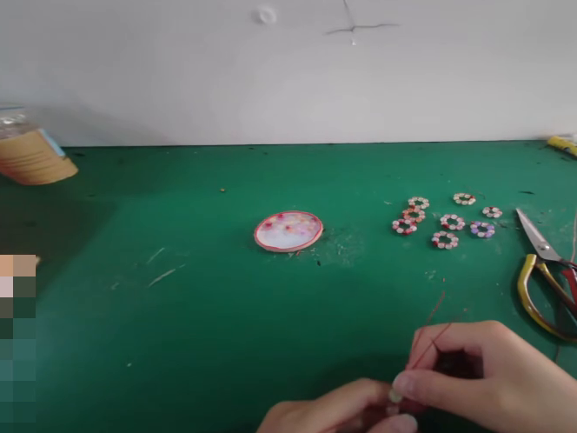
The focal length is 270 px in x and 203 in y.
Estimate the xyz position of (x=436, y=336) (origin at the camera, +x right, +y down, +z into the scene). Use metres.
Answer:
(0.090, 0.099, 0.158)

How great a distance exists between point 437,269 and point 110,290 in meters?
0.313

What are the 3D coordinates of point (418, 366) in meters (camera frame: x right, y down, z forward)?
(0.076, 0.118, 0.157)

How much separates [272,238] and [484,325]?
0.779 feet

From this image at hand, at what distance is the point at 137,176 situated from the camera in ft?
1.644

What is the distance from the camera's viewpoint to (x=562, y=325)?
185 millimetres

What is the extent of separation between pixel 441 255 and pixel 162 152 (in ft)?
1.699

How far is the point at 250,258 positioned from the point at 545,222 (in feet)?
1.210

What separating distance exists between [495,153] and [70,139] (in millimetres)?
743

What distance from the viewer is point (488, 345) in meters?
0.137

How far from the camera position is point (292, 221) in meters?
0.350

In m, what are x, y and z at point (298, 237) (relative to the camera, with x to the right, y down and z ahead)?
(0.014, 0.032, 0.327)

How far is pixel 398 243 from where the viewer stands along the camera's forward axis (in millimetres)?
295

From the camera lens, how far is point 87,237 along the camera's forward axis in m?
0.399

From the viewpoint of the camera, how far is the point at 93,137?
56.4cm

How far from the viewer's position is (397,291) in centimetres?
25.2

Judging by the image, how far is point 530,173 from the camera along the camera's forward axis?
354 millimetres
